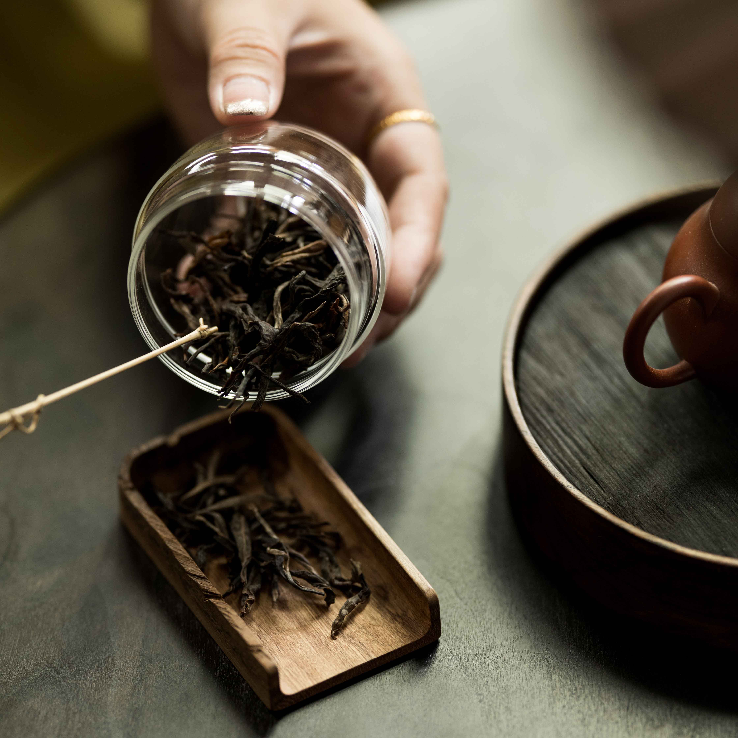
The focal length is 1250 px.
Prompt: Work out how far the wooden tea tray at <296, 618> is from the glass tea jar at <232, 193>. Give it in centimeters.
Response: Approximately 11.9 centimeters.

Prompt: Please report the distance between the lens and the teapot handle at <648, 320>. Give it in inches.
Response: It's 13.0 inches away.

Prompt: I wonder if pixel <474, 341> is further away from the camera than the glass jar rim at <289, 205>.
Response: yes

